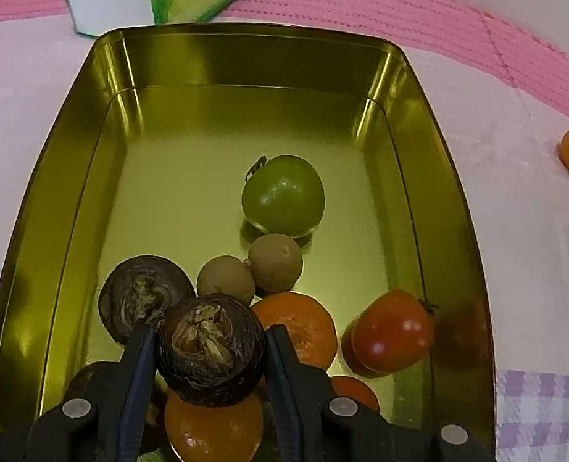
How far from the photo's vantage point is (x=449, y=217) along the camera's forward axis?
15.5 centimetres

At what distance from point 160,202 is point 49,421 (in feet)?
0.42

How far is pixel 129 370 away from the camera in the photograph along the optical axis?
0.283 feet

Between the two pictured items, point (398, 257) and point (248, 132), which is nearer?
point (398, 257)

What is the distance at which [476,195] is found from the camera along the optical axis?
21.4 cm

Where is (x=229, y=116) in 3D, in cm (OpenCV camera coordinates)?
(-3.0, -6.6, 21.0)

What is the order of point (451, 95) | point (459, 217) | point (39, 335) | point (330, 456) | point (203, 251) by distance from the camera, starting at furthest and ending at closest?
point (451, 95) > point (203, 251) > point (459, 217) > point (39, 335) > point (330, 456)

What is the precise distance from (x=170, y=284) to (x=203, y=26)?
5.54 inches

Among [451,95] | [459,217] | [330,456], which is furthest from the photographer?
[451,95]

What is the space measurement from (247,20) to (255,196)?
7.81 inches

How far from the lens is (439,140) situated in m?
0.16

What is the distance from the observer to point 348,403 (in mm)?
80

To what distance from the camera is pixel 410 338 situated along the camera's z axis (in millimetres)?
136

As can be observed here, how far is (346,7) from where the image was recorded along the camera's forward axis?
11.97 inches

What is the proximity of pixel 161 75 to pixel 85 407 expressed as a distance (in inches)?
7.63

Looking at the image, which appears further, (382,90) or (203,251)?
(382,90)

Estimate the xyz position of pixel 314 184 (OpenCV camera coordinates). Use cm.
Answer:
(1.3, -2.0, 16.1)

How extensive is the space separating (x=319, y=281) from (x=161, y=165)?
3.91 inches

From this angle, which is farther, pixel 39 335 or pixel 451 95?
pixel 451 95

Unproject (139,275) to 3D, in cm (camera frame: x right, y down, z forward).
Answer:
(-5.4, 1.7, 13.5)

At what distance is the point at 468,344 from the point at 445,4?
0.38m

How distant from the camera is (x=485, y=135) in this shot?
24.2cm

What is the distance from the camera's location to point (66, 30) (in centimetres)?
24.9
